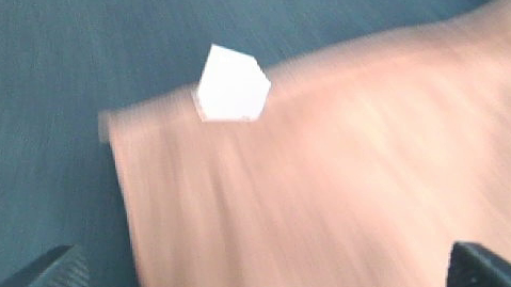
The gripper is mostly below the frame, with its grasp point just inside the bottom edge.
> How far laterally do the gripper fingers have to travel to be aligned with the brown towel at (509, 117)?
13.8 cm to the right
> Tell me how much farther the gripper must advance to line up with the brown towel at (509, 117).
17.8 cm
